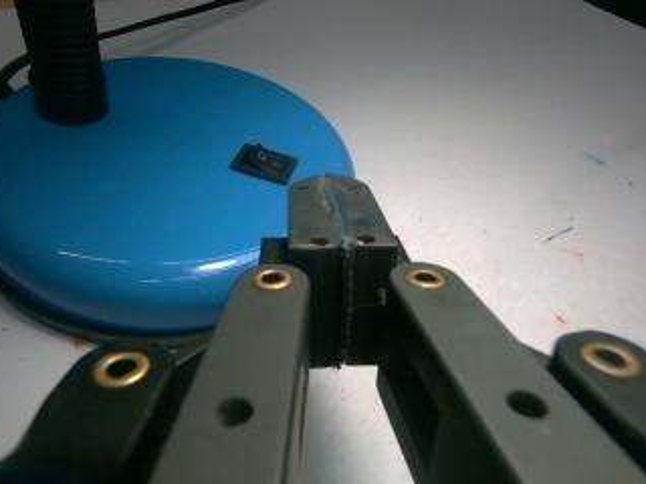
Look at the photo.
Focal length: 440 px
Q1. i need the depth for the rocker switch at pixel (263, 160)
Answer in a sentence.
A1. In camera coordinates, the rocker switch at pixel (263, 160) has a depth of 15.8 cm.

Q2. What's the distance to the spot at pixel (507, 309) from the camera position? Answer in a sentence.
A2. The distance from the camera to the spot at pixel (507, 309) is 17.0 cm.

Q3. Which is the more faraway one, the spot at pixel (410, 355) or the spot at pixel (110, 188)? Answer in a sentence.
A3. Of the spot at pixel (410, 355) and the spot at pixel (110, 188), the one with the larger depth is the spot at pixel (110, 188).

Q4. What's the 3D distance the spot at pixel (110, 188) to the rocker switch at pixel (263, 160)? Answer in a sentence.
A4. The distance separating the spot at pixel (110, 188) and the rocker switch at pixel (263, 160) is roughly 5.3 cm.

